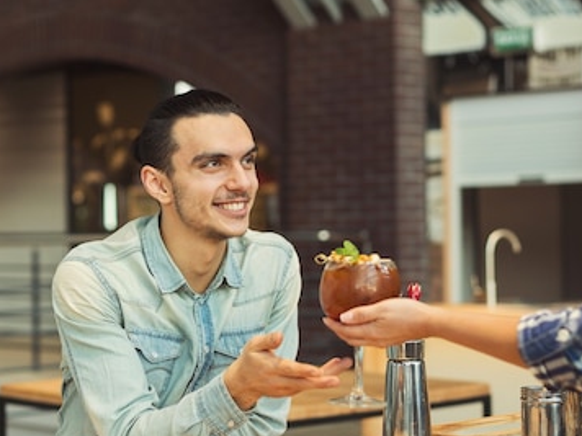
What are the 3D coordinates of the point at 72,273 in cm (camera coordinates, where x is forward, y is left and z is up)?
(244, 39, -10)

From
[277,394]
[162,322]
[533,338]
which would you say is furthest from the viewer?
[162,322]

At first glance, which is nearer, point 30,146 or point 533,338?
point 533,338

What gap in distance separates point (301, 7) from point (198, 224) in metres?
4.87

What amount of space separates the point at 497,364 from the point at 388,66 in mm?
2172

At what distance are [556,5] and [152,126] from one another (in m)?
4.31

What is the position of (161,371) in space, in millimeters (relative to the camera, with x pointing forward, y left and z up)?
(2520, 238, -282)

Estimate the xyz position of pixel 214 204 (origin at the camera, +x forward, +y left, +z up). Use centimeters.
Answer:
(251, 14, 2)

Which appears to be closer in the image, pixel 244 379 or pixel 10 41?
pixel 244 379

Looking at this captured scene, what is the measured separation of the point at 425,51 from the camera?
23.3 feet

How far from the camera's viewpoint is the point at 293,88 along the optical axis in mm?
7416

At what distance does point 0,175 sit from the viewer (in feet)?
36.1

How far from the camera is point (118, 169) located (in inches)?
394

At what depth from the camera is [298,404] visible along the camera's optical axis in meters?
3.45

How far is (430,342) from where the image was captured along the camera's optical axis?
5767 millimetres

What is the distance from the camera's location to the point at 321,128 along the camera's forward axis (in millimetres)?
7324

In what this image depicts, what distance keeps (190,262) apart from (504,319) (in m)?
0.91

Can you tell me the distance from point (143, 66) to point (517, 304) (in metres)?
2.86

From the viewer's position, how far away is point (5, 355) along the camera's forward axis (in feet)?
32.6

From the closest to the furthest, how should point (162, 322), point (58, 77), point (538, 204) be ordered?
point (162, 322)
point (538, 204)
point (58, 77)

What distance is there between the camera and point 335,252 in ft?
6.85

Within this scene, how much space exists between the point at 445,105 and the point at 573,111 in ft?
2.42
